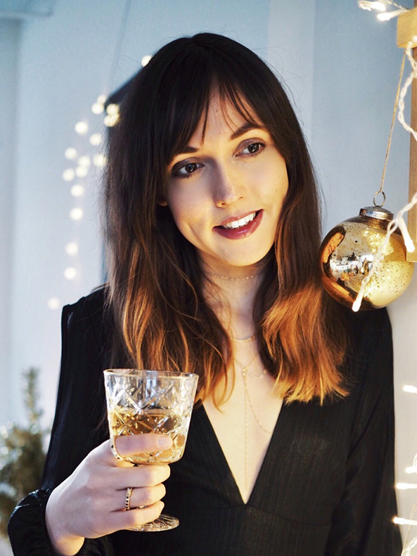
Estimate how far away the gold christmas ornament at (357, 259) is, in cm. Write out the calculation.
Endpoints: (368, 206), (368, 309)
Physical span ≈ 12.9 cm
Apparent span = 309 - 206 = 103 px
Focal length ≈ 760 px
Distance from the camera = focal length * physical span / apparent span = 760 * 12.9 / 103 = 95.2 cm
